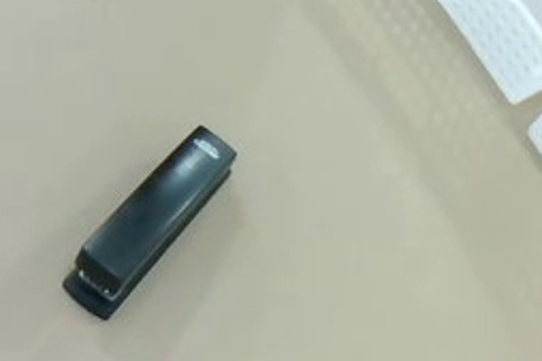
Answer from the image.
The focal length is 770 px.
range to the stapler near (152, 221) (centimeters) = 39.4
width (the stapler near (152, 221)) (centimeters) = 3.5
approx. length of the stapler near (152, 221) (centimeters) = 11.9
